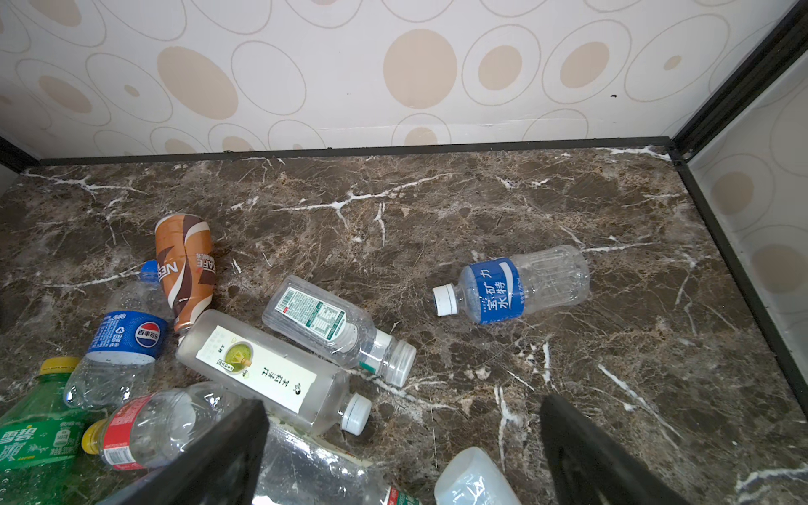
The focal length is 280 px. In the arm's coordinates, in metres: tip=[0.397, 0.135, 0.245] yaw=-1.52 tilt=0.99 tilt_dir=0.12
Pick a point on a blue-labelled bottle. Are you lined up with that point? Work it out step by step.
Blue-labelled bottle: pixel (511, 288)
Going straight down, the gripper lands at: (422, 420)
Error right in the picture ≈ 0.097 m
Error up in the picture ≈ 0.107 m
Picture right, in the arm's axes = (cos(yaw), sin(yaw)) = (cos(-1.52), sin(-1.52)) = (0.051, -0.999)
Picture up, in the arm's axes = (-sin(yaw), cos(yaw)) = (0.999, 0.051)
Move = error right × picture right + error up × picture up = 0.097 × (0.051, -0.999) + 0.107 × (0.999, 0.051) = (0.112, -0.091) m
Goal = tip + move = (0.397, 0.135) + (0.112, -0.091) = (0.509, 0.044) m
Length of the move = √(0.112² + (-0.091)²) = 0.144 m
Lined up (within 0.02 m)? 0.144 ≥ 0.02, so no
